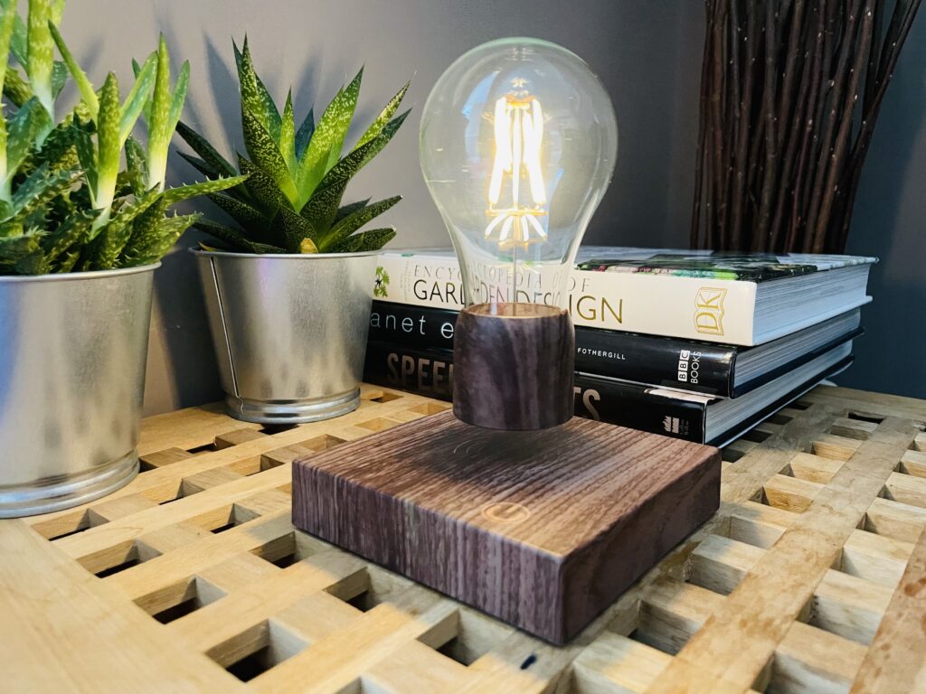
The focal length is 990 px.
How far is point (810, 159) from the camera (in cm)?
56.7
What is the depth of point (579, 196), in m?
0.358
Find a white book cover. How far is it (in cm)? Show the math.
Location: (626, 286)
Edge pixels: (378, 279), (863, 302)
Span in pixels = √((863 − 378)² + (302 − 279)²) = 486 px
Actual span ≈ 20.8 cm
Depth = focal length × actual span / span in pixels = 990 × 20.8 / 486 = 42.4 cm
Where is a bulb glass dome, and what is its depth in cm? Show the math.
Location: (516, 165)
Edge pixels: (513, 301), (521, 38)
Span in pixels = √((521 − 513)² + (301 − 38)²) = 263 px
Actual span ≈ 9.3 cm
Depth = focal length × actual span / span in pixels = 990 × 9.3 / 263 = 35.0 cm
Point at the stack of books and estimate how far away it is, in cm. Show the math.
Location: (650, 332)
Edge pixels: (373, 329), (861, 332)
Span in pixels = √((861 − 373)² + (332 − 329)²) = 488 px
Actual span ≈ 21.1 cm
Depth = focal length × actual span / span in pixels = 990 × 21.1 / 488 = 42.8 cm
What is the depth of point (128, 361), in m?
0.357
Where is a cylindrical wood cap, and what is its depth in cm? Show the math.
Location: (513, 365)
Edge pixels: (512, 303), (514, 429)
Span in pixels = √((514 − 512)² + (429 − 303)²) = 126 px
Actual span ≈ 4.1 cm
Depth = focal length × actual span / span in pixels = 990 × 4.1 / 126 = 32.2 cm
